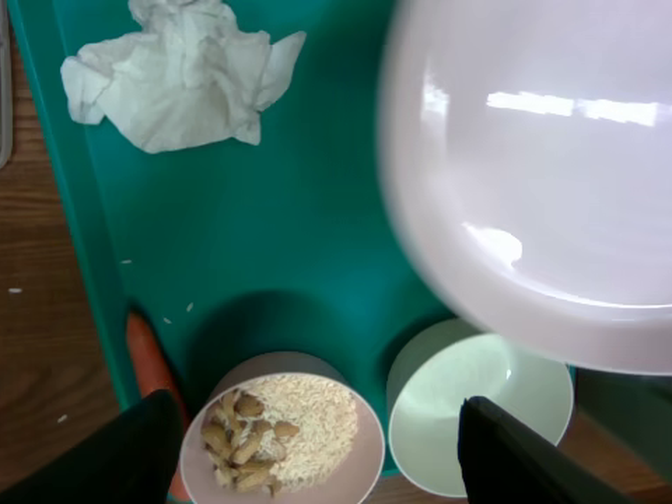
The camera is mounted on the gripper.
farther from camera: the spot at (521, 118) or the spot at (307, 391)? The spot at (307, 391) is further away.
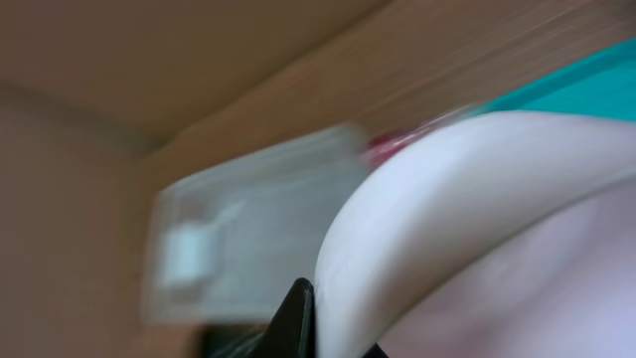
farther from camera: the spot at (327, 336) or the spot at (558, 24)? The spot at (558, 24) is further away.
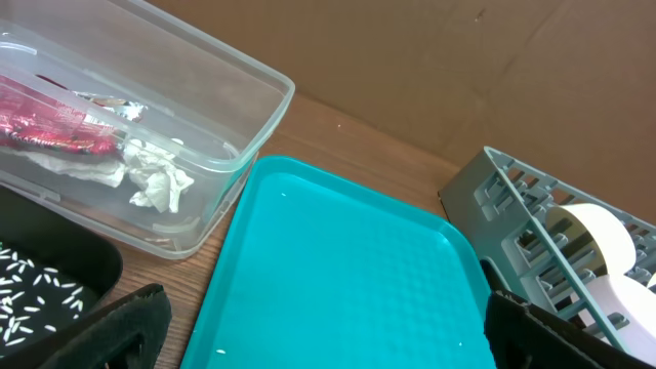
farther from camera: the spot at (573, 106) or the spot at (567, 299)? The spot at (573, 106) is further away.
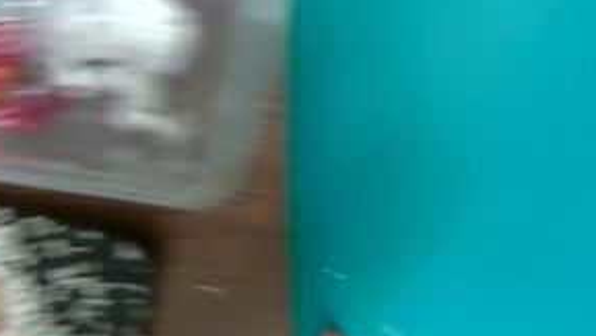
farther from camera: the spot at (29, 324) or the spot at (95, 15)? The spot at (29, 324) is further away.
